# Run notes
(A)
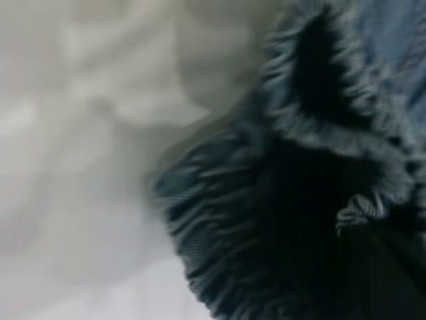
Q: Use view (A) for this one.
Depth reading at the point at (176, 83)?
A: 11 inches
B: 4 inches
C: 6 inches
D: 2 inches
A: C
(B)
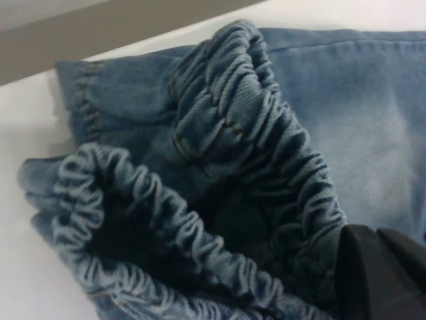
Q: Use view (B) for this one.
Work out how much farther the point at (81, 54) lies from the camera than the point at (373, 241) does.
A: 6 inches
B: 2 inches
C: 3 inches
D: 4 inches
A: A
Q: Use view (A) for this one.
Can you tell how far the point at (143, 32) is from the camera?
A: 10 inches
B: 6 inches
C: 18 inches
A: B
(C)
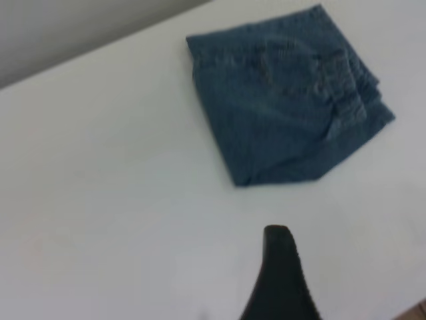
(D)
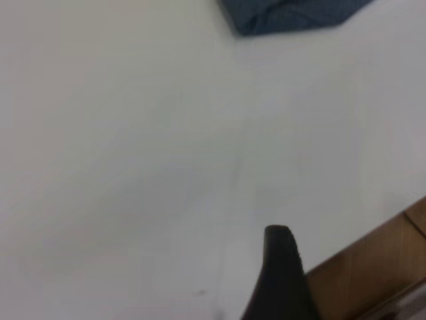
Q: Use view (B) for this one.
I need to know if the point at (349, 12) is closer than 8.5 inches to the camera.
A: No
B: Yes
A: A
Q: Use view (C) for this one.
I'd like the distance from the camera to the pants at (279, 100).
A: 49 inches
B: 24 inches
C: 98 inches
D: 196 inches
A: B
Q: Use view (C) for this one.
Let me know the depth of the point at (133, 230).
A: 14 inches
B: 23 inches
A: B
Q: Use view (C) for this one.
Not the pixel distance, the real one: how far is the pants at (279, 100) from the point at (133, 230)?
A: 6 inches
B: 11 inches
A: B
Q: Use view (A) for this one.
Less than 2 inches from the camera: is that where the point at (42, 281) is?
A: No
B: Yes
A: A
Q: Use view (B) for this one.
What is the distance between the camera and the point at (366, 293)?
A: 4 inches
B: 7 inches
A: A
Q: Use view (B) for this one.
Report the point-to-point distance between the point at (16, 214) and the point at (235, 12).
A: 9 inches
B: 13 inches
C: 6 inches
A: A
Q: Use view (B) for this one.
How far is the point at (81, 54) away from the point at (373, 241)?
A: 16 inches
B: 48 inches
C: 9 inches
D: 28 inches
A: C
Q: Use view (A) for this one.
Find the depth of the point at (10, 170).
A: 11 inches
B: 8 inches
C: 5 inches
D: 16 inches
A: C
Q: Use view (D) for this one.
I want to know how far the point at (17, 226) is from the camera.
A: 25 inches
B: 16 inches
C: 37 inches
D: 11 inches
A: B
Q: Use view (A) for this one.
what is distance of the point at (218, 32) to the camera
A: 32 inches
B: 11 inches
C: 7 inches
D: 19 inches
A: C
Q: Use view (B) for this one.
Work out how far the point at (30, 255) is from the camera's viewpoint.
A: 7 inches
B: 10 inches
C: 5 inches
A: B
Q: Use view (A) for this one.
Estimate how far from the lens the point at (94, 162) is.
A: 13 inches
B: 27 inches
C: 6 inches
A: C
